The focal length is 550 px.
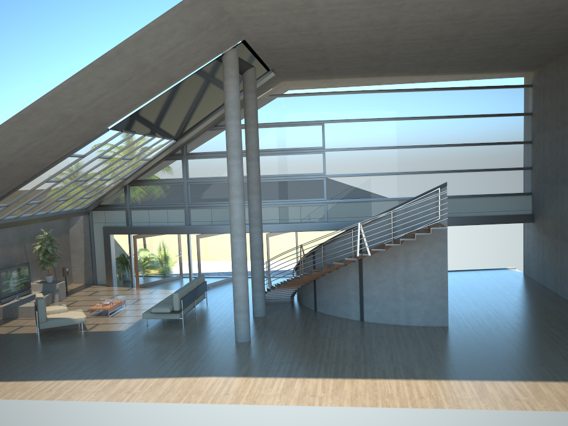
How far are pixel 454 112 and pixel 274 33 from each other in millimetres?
9066

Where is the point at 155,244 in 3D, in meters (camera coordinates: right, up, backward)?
(-4.87, -1.19, -20.70)

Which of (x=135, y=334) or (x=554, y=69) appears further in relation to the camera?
(x=554, y=69)

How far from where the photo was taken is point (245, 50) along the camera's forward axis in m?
13.3

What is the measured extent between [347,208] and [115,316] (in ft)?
27.6

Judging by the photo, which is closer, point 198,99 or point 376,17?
point 376,17

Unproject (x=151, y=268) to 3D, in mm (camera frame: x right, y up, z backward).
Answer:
(-4994, -2091, -20532)

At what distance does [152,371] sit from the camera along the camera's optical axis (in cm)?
1134

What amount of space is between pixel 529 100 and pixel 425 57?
5.94 meters

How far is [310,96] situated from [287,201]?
3.69 m

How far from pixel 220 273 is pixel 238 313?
289 inches

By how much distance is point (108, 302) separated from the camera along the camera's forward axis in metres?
16.9

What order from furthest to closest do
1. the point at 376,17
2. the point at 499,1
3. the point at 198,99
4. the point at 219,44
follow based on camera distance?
the point at 198,99, the point at 219,44, the point at 376,17, the point at 499,1

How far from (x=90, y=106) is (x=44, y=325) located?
6268 mm

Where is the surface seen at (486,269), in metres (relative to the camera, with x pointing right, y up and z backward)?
(7.81, -2.20, -21.22)

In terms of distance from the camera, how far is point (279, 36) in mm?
12591

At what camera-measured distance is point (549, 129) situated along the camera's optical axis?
17.3 meters

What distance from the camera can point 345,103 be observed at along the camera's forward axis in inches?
742

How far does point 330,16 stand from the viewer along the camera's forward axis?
1111cm

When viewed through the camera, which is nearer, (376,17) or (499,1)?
(499,1)

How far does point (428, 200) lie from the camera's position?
13.7 metres

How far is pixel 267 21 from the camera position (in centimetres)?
1133

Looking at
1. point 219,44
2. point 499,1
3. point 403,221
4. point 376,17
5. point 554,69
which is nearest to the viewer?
point 499,1
